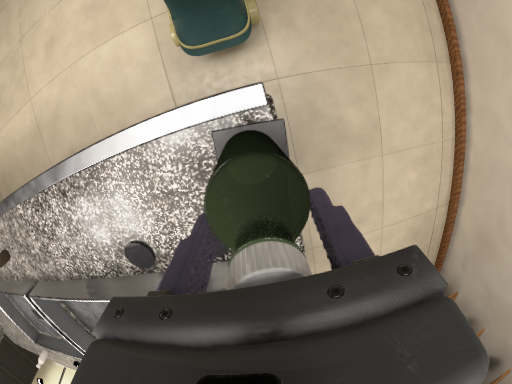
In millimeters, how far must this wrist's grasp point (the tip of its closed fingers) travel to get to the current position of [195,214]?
301

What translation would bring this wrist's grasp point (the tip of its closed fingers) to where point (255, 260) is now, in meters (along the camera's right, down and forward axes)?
(-0.004, 0.008, -0.081)

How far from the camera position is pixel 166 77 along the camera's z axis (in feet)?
3.705

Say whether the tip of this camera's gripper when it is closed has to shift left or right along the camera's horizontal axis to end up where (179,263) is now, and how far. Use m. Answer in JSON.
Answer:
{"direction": "left", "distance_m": 0.041}

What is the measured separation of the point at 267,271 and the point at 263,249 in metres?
0.011

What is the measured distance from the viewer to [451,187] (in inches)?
57.89

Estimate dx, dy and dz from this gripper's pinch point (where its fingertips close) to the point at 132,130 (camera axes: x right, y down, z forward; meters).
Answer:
(-0.217, -0.121, 0.193)

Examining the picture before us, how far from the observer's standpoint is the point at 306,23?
1.022 meters

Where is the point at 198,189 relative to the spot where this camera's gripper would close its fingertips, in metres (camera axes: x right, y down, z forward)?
(-0.108, -0.019, 0.253)

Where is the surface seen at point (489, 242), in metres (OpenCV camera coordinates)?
(1.870, 0.404, 1.106)

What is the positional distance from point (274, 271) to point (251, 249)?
1.5cm

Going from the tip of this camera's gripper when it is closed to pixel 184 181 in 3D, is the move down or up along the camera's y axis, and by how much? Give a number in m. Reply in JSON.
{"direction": "up", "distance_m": 0.033}

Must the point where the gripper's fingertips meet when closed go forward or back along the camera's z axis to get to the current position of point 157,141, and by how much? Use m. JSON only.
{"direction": "forward", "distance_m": 0.213}

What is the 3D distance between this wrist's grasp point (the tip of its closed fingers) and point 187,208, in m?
0.301

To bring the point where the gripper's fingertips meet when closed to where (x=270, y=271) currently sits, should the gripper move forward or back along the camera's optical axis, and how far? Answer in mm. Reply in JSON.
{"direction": "back", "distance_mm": 86}

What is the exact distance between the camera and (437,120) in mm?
1246

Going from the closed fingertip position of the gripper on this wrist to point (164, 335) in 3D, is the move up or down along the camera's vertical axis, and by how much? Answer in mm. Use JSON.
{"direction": "down", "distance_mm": 26}

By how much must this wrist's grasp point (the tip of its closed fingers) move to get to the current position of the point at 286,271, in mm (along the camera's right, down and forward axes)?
(5, 10, -85)

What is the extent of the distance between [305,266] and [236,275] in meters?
0.023

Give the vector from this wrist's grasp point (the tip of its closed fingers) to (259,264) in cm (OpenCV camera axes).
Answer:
(-0.3, 0.8, -8.2)
